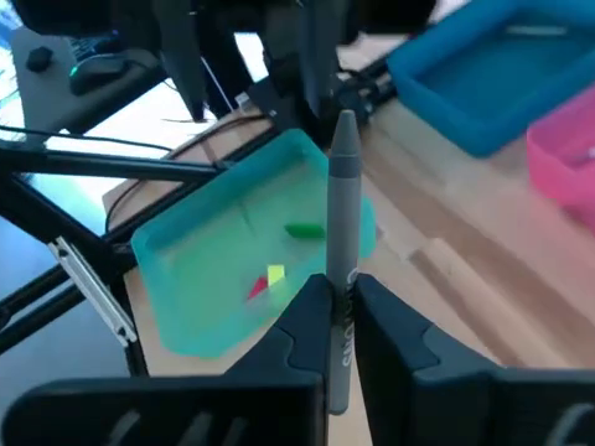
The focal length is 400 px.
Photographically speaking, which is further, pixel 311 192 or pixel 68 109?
pixel 68 109

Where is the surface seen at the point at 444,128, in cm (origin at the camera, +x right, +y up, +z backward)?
(18.5, 11.9, -50.0)

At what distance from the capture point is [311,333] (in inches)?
2.82

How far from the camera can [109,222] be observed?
63.1 centimetres

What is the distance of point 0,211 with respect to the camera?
0.422 m

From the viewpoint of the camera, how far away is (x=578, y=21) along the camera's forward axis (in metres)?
0.523

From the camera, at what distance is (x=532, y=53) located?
54.6cm

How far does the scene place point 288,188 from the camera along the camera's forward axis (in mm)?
550

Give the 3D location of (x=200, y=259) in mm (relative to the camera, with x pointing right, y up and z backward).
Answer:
(-127, -48, -530)

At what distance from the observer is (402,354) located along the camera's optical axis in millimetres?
64

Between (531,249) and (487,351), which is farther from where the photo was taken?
(531,249)

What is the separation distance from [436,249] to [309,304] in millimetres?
379

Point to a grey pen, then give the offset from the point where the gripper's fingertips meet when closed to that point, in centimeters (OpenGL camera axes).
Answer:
(342, 200), offset (-0.2, 2.4, 1.4)

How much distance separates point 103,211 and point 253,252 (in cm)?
30.1

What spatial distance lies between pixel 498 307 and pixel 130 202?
53.9cm

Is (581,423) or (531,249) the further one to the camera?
(531,249)

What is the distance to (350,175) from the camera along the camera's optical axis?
0.093 m

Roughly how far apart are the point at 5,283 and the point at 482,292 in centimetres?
219.0
